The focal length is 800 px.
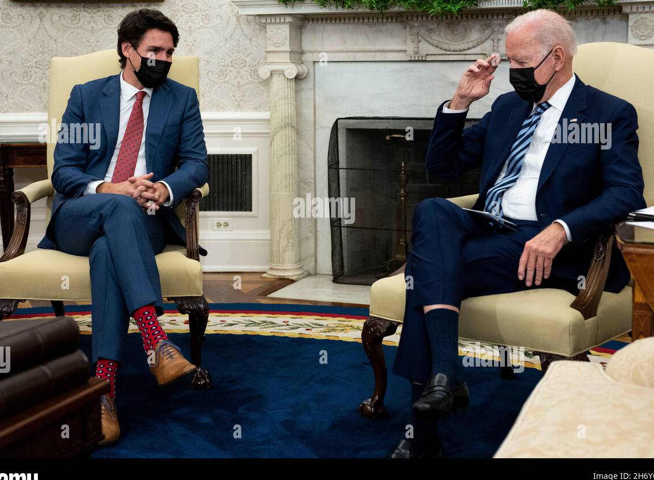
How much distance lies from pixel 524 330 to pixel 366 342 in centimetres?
55

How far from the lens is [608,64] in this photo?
2.62 m

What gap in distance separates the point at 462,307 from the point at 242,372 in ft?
3.56

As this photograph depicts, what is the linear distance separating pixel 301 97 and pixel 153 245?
6.82ft

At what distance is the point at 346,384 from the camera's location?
9.42 feet

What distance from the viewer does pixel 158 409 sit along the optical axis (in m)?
2.65

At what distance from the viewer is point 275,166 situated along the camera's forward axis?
4.68m

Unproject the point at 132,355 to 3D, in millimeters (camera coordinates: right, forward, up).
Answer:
(-790, 3228, -471)

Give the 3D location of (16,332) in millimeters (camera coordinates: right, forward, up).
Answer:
(-630, 1612, -188)

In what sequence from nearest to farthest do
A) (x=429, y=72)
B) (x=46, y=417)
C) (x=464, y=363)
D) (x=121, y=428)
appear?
(x=46, y=417), (x=121, y=428), (x=464, y=363), (x=429, y=72)

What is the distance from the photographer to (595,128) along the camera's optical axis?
2403 mm

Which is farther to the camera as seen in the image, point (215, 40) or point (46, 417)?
point (215, 40)

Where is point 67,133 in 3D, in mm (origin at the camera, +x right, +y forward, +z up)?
(-976, 2984, 400)

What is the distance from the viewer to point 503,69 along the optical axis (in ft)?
14.0

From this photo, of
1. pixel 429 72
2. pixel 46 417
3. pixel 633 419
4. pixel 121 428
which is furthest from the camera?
pixel 429 72

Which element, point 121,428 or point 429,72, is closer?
point 121,428

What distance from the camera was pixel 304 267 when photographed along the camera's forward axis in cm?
487

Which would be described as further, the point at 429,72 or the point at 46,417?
the point at 429,72

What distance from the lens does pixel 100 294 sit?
2.53m

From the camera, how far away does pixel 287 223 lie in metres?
4.73

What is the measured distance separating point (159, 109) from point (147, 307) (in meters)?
0.88

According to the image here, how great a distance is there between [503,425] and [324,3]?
2.69 metres

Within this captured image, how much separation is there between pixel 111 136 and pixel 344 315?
57.8 inches
